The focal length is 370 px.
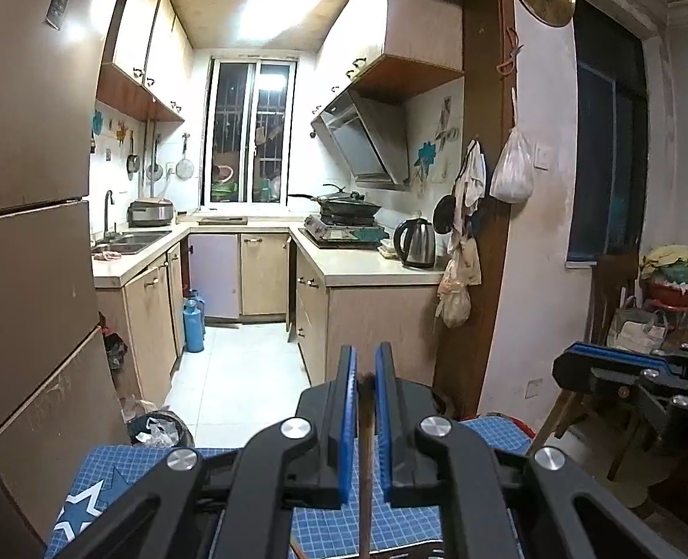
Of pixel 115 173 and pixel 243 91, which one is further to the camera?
pixel 243 91

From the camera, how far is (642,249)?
160.1 centimetres

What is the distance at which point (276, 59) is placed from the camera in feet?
9.143

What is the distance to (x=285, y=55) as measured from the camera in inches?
109.25

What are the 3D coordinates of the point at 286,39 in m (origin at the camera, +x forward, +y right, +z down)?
(2.477, -0.493, -1.932)

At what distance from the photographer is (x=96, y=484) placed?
0.392 meters

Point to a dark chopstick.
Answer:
[365,477]

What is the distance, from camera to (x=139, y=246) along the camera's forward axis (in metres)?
1.748

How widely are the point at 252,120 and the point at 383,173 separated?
1586 millimetres

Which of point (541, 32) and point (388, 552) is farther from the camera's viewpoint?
point (541, 32)

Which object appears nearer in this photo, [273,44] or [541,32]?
[541,32]

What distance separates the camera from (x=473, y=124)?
1.264 meters

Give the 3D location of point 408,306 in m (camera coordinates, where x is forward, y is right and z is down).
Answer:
(1.492, 0.264, 0.110)

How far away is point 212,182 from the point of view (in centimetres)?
303.0

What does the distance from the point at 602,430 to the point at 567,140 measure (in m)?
1.478

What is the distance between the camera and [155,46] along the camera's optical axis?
155.9 centimetres

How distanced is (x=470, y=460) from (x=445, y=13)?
1.670m

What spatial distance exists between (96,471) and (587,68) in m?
2.135
